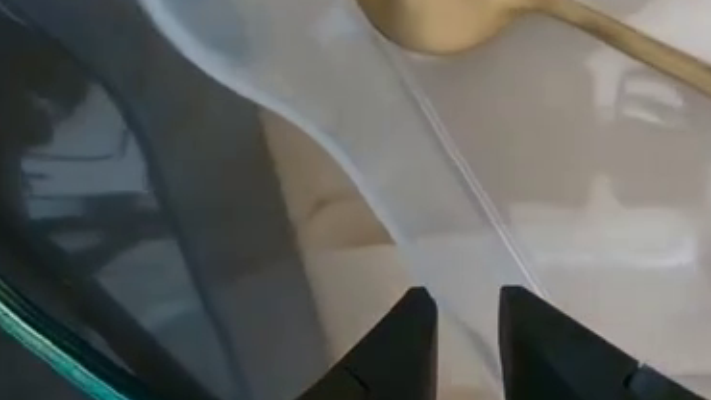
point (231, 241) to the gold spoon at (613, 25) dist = 10.1 cm
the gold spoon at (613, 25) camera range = 12.6 cm
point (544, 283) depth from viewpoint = 14.6 cm
